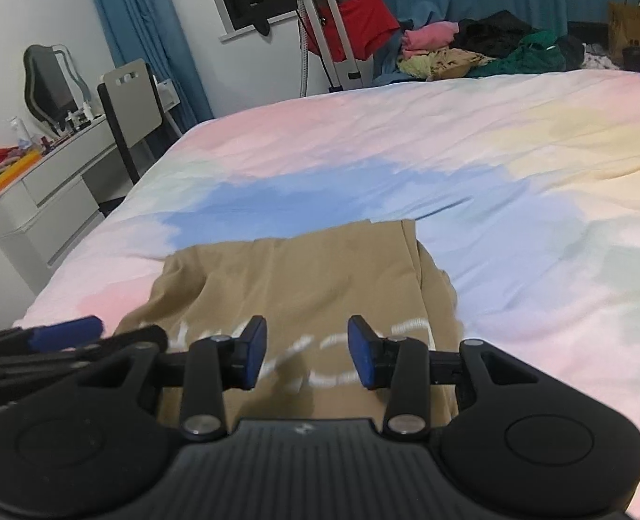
In this image, the depth of the spot at pixel (46, 77) is roughly 44.4 in.
Seen from the camera, the spot at pixel (423, 20) lies at a depth of 47.1 in.
In camera coordinates, the spot at pixel (384, 50) has a depth of 49.3 in.
